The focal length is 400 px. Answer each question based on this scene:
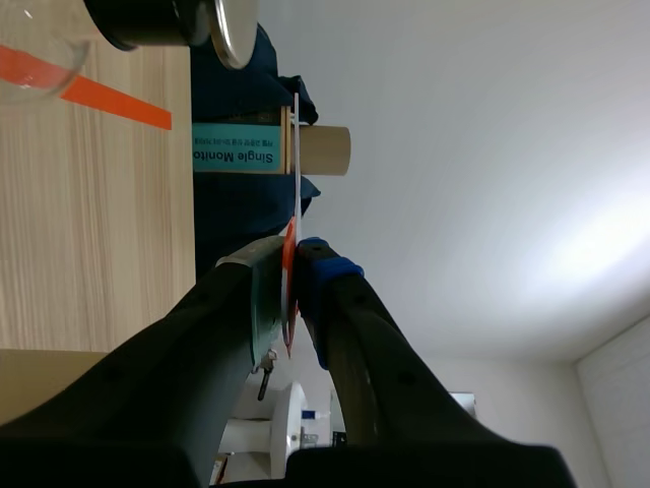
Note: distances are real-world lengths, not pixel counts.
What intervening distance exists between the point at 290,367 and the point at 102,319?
99.61 inches

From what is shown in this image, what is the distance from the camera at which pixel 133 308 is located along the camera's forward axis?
361 mm

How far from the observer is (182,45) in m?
0.12

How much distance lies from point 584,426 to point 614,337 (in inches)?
24.85

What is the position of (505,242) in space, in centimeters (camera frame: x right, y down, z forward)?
(69.8, 0.3, 158.9)

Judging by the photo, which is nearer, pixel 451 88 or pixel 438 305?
pixel 451 88

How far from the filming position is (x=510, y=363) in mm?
2617

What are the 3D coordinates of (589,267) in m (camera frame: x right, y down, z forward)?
(1.115, 0.113, 1.697)

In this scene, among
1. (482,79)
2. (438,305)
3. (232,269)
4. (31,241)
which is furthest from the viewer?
(438,305)

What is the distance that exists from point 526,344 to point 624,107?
1.67 metres

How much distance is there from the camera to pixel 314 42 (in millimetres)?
979

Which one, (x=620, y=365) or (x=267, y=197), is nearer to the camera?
(x=267, y=197)

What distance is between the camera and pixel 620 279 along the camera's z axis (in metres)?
1.75

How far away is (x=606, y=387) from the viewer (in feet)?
7.52

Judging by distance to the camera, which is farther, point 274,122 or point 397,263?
point 397,263

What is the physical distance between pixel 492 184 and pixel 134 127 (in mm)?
1225

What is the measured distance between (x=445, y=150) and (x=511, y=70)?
0.29m

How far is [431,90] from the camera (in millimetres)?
1074

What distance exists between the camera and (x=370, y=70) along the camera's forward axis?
1034 millimetres

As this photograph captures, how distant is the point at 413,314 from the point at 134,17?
2.15 meters

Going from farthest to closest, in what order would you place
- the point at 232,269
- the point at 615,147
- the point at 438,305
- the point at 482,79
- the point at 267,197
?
the point at 438,305 > the point at 615,147 > the point at 482,79 > the point at 267,197 > the point at 232,269

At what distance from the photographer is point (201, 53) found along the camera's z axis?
516 mm

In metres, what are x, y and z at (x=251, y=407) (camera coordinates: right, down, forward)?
(-0.520, 1.075, 2.571)
